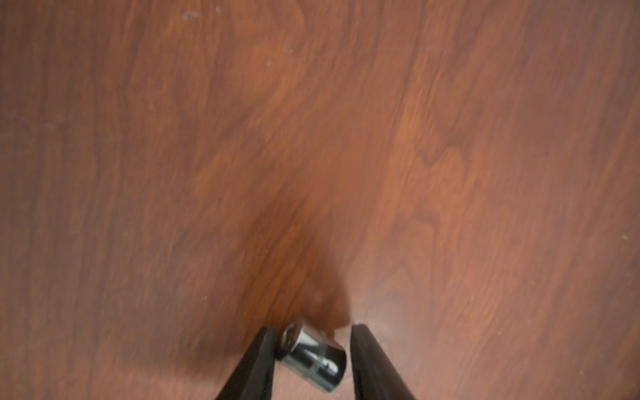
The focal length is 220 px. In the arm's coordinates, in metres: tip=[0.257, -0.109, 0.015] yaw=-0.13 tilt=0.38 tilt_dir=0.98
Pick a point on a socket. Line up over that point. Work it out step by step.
Socket: at (313, 357)
Where the gripper would land: (316, 331)
Error right in the picture ≈ -0.003 m
Error up in the picture ≈ -0.001 m
Picture right, in the arm's axes = (cos(yaw), sin(yaw)) = (cos(-0.13), sin(-0.13)) = (0.992, -0.130)
Picture up, in the arm's axes = (-sin(yaw), cos(yaw)) = (0.130, 0.992)
Move = error right × picture right + error up × picture up = -0.003 × (0.992, -0.130) + (-0.001) × (0.130, 0.992) = (-0.003, -0.001) m
New position = tip + move = (0.257, -0.109) + (-0.003, -0.001) = (0.254, -0.110) m
Length of the move = √((-0.003)² + (-0.001)²) = 0.003 m
Lined up before the move (within 0.02 m)? 0.003 < 0.02, so yes
